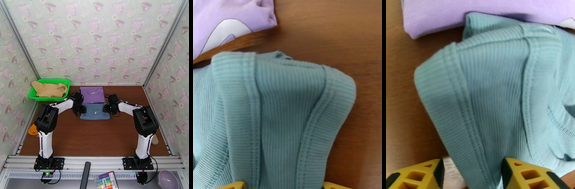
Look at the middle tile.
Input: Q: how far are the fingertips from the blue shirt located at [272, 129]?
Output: 5 cm
